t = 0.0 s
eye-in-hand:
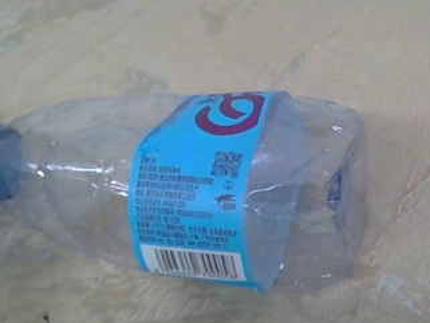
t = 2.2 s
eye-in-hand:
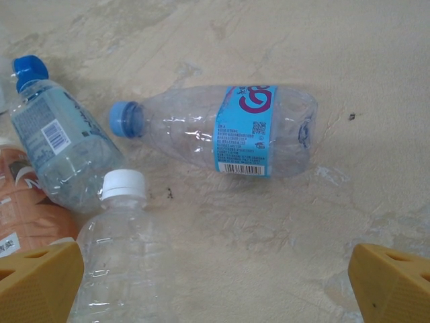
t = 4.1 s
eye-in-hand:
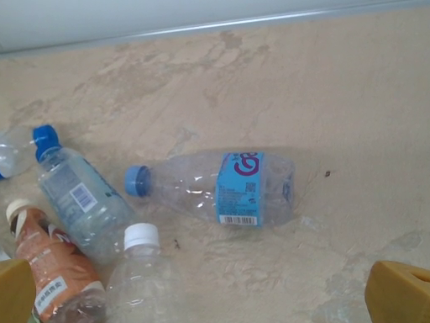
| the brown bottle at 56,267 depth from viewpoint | 26.6 cm |
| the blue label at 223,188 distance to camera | 28.4 cm |
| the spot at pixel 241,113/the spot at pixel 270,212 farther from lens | the spot at pixel 241,113 |
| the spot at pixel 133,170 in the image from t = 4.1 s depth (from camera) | 32.7 cm |
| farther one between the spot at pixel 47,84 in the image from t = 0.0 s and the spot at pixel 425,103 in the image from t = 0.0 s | the spot at pixel 47,84 in the image from t = 0.0 s |
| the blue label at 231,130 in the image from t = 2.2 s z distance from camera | 17.4 cm |
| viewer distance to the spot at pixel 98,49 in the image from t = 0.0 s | 31.6 cm |
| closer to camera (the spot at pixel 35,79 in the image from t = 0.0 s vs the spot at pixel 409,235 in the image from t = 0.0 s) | the spot at pixel 409,235 in the image from t = 0.0 s |
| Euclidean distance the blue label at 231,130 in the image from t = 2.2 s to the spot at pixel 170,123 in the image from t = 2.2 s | 4.7 cm |
